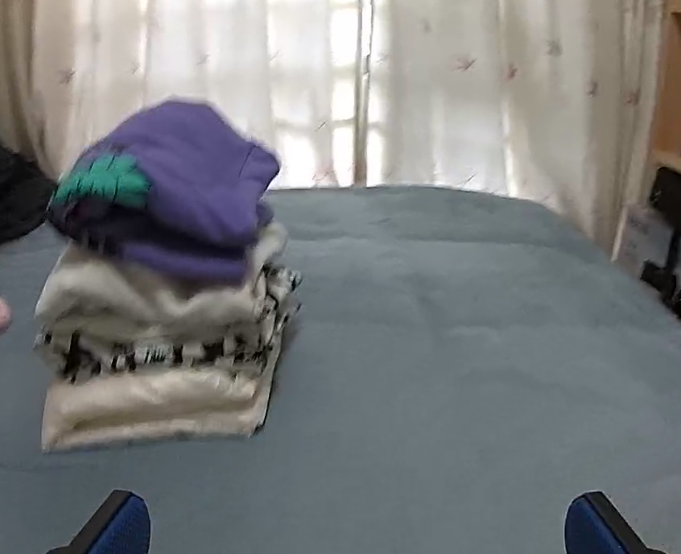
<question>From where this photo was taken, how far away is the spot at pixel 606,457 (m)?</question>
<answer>0.504 m</answer>
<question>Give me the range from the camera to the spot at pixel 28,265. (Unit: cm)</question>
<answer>97.8 cm</answer>
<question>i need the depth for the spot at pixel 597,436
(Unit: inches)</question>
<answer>21.2 in</answer>
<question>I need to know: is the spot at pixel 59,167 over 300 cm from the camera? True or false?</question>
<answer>False</answer>
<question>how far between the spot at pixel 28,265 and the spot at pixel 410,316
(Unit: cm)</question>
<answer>85.1 cm</answer>
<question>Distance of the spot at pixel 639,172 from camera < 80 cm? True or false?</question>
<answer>False</answer>
